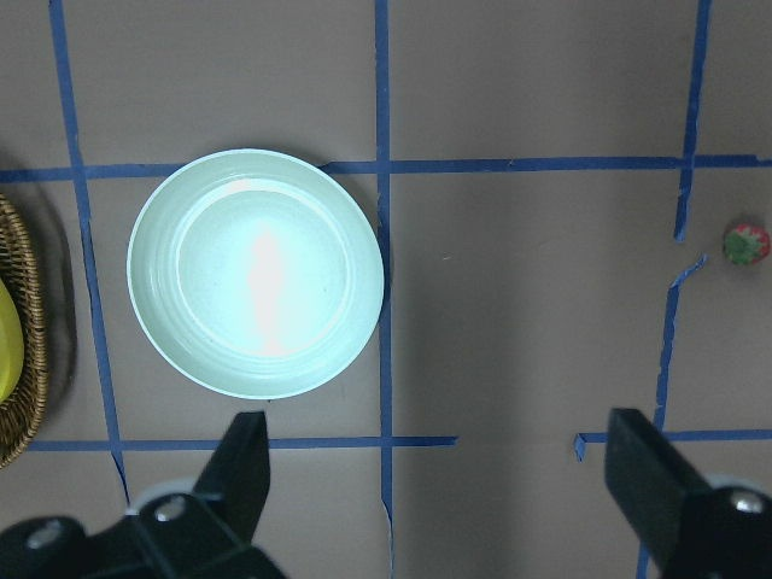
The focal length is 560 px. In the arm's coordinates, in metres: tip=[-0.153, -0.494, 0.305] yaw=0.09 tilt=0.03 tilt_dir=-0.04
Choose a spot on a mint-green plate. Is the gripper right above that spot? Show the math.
Mint-green plate: pixel (256, 268)
Where the gripper would land: (408, 257)
Offset right in the image ≈ -0.122 m
Offset up in the image ≈ -0.007 m
Image right, in the arm's axes = (cos(yaw), sin(yaw)) = (cos(0.09), sin(0.09)) = (0.996, 0.090)
Image up, in the arm's axes = (-sin(yaw), cos(yaw)) = (-0.090, 0.996)
Move = offset right × image right + offset up × image up = -0.122 × (0.996, 0.090) + (-0.007) × (-0.090, 0.996) = (-0.121, -0.018) m
Target = tip + move = (-0.153, -0.494) + (-0.121, -0.018) = (-0.274, -0.512) m
Distance to move = √((-0.121)² + (-0.018)²) = 0.122 m
Lined up (within 0.02 m)? 0.122 ≥ 0.02, so no
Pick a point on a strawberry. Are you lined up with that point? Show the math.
Strawberry: pixel (746, 241)
Where the gripper would land: (408, 257)
Offset right in the image ≈ 0.259 m
Offset up in the image ≈ 0.012 m
Image right, in the arm's axes = (cos(yaw), sin(yaw)) = (cos(0.09), sin(0.09)) = (0.996, 0.090)
Image up, in the arm's axes = (-sin(yaw), cos(yaw)) = (-0.090, 0.996)
Move = offset right × image right + offset up × image up = 0.259 × (0.996, 0.090) + 0.012 × (-0.090, 0.996) = (0.257, 0.035) m
Target = tip + move = (-0.153, -0.494) + (0.257, 0.035) = (0.104, -0.459) m
Distance to move = √(0.257² + 0.035²) = 0.259 m
Lined up (within 0.02 m)? 0.259 ≥ 0.02, so no
